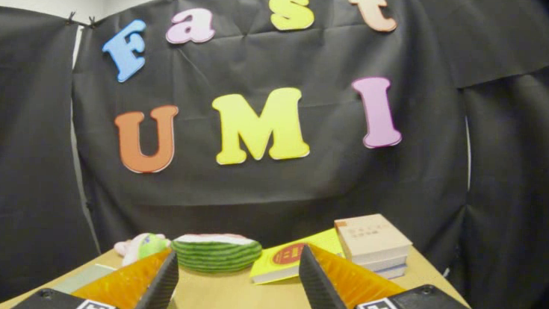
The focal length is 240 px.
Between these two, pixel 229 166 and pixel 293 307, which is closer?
pixel 293 307

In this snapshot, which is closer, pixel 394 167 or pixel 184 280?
pixel 184 280

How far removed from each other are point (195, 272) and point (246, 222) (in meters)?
0.30

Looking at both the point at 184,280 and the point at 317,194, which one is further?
the point at 317,194

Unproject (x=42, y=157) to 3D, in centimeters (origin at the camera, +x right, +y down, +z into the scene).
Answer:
(-98.7, 1.4, 67.2)

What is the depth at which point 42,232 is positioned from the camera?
23.81 inches

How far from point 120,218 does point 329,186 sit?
926 mm

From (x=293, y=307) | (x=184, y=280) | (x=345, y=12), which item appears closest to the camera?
(x=293, y=307)

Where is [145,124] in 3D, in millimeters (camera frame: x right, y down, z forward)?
(-533, -147, 894)

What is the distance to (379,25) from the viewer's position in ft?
2.67

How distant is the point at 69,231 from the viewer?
0.75 m

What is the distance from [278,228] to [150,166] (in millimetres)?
593

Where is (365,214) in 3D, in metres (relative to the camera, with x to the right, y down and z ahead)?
(0.372, 0.271, 0.891)

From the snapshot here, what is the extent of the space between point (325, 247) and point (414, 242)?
0.57 meters

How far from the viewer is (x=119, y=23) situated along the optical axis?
89.9 centimetres

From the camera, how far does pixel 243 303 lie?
50.3 centimetres

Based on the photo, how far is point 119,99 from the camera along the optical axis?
89.7cm

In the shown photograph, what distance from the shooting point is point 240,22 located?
86.6 centimetres

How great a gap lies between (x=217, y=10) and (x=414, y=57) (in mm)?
896

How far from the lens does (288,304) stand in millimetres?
489

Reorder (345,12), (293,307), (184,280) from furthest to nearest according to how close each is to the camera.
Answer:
(345,12) > (184,280) > (293,307)

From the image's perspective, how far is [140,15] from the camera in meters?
0.89

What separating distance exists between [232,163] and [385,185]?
61.3 centimetres
